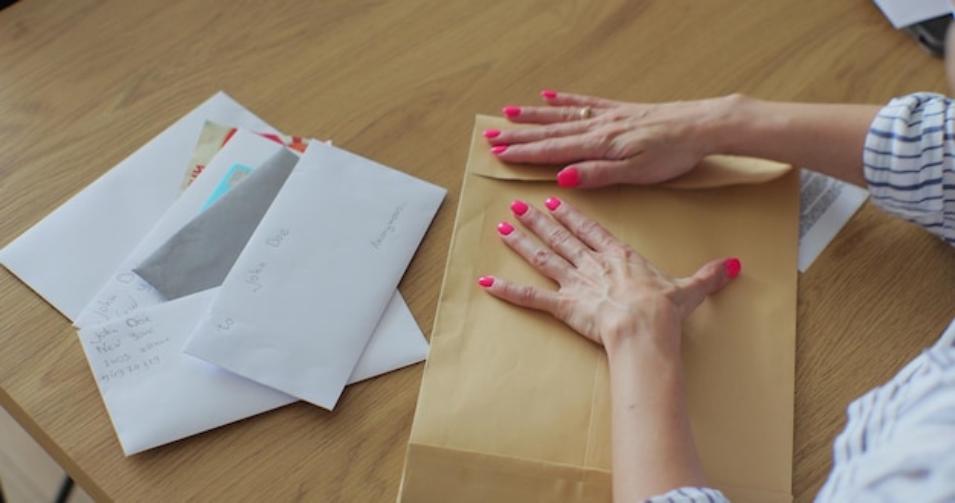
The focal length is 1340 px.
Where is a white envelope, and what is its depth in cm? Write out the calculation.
Pixel: (192, 383)
Edge pixels: (98, 383), (424, 349)
Span in the image = sqrt((424 - 98)**2 + (383 - 349)**2) = 328 px
True span ~ 21.5 cm
Distance = focal length * true span / span in the image = 1340 * 21.5 / 328 = 87.8 cm
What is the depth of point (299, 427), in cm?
87.3
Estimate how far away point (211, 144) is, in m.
0.982
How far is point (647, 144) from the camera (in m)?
0.959
